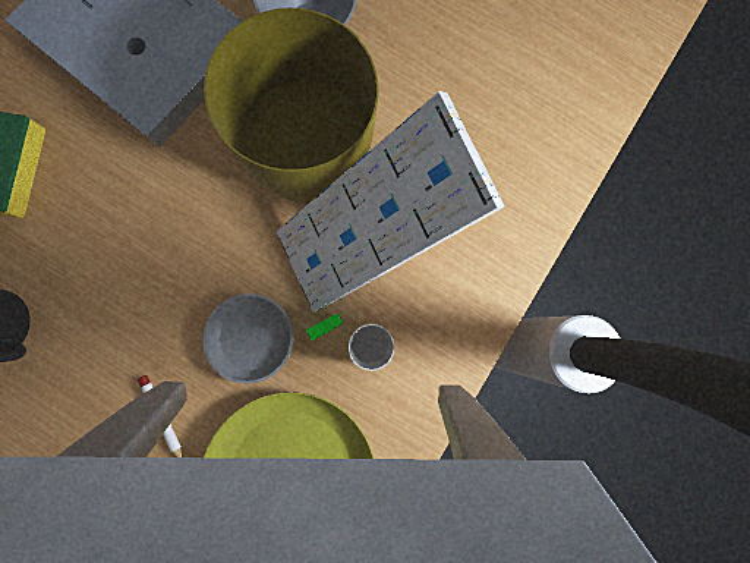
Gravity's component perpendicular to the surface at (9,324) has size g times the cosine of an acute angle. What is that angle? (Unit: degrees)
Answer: Roughly 90 degrees.
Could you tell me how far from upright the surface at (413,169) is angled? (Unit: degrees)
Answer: Roughly 45 degrees.
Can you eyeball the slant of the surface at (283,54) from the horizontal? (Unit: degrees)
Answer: Roughly 87 degrees.
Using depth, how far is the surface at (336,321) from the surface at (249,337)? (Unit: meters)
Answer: Roughly 0.117 m.
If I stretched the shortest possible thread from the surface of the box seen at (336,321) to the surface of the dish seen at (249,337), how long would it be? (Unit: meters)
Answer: Roughly 0.018 m.
